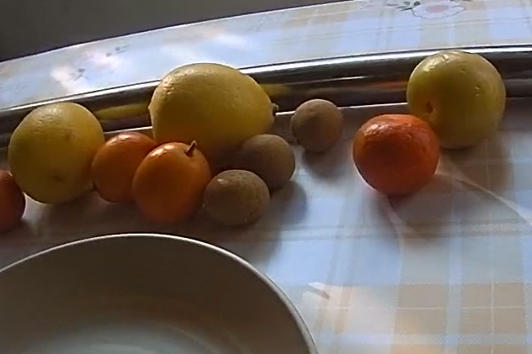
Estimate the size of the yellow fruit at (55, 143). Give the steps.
Physical size ≈ 5.7 cm
Opposite edges: (39, 201), (68, 102)
Size in pixels = √((68 - 39)² + (201 - 102)²) = 103 px
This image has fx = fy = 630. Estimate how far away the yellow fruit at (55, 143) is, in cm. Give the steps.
Distance = focal length × physical size / size in pixels = 630 × 5.7 / 103 = 34.9 cm
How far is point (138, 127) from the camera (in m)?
0.39
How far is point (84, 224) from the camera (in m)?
0.34
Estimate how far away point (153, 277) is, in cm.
25.9
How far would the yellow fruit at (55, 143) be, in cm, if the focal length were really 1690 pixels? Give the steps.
Distance = focal length × physical size / size in pixels = 1690 × 5.7 / 103 = 93.5 cm
